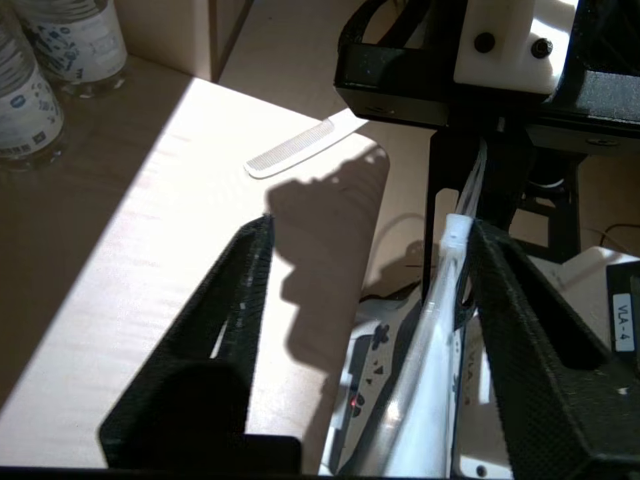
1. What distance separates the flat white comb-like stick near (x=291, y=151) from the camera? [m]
Roughly 0.403 metres from the viewpoint.
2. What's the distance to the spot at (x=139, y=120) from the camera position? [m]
I'd estimate 0.387 metres.
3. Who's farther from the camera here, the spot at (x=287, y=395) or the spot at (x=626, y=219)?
the spot at (x=626, y=219)
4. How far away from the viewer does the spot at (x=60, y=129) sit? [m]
I'd estimate 0.339 metres.
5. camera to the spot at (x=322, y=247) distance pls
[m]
0.369 metres or so.
